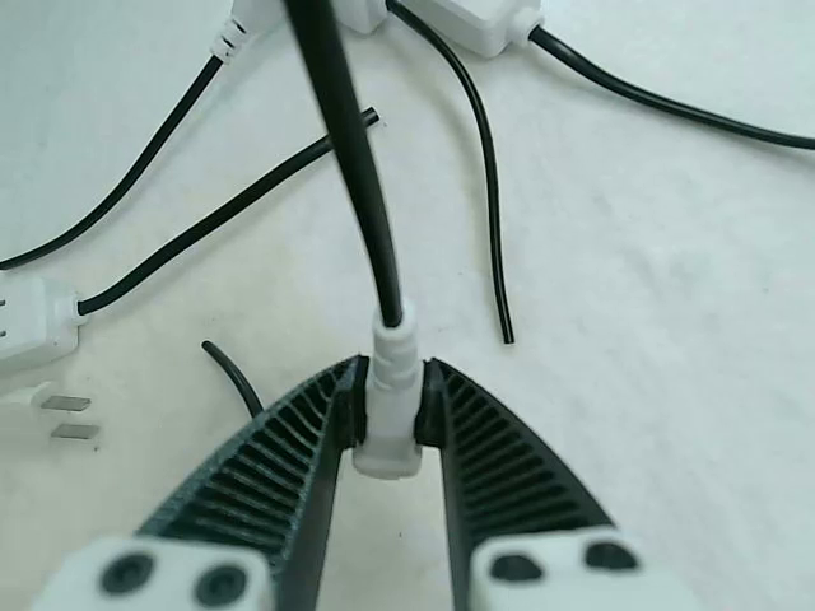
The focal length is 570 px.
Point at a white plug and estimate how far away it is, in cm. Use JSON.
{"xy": [389, 414], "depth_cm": 12.5}
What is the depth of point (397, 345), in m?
0.112
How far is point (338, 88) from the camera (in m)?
0.072
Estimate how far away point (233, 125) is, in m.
0.227
